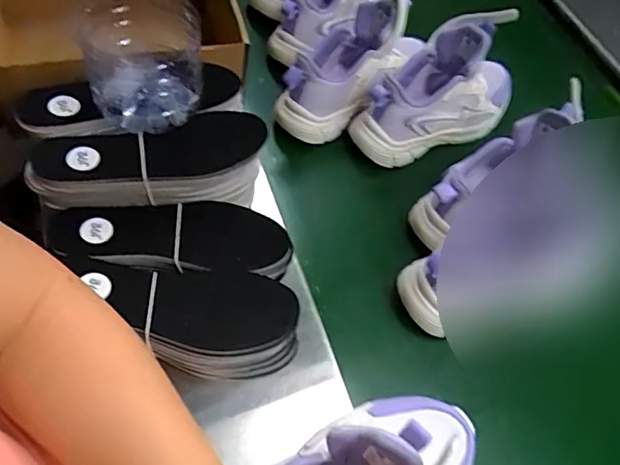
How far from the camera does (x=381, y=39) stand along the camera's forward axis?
0.619 meters

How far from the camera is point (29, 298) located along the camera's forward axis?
9.99 inches

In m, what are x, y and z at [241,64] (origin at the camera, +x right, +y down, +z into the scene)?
(-0.071, -0.173, 0.547)

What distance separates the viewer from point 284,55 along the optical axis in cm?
70.4

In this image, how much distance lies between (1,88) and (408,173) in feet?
1.496

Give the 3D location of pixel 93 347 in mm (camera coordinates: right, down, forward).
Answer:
(-110, 58, 262)

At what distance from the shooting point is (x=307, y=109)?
62.6 cm

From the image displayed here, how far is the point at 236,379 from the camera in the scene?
45.3cm

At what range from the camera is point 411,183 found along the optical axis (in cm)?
65.8

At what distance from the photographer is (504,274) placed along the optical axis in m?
0.567

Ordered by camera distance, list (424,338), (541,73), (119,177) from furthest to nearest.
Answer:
(541,73), (424,338), (119,177)

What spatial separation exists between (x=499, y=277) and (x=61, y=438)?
1.486ft

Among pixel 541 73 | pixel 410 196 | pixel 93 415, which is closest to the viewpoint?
pixel 93 415

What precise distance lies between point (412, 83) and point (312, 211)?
21.0cm

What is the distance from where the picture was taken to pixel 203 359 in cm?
42.5

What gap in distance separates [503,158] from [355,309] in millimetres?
231

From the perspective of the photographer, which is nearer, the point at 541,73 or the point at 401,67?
the point at 401,67

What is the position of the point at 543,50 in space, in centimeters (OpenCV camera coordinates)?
(42.1, -32.8, 98.5)

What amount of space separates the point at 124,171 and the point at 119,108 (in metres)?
0.060

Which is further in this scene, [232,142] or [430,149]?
[430,149]

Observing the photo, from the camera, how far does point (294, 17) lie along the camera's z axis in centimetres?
66.3

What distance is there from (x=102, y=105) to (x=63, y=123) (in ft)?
0.136
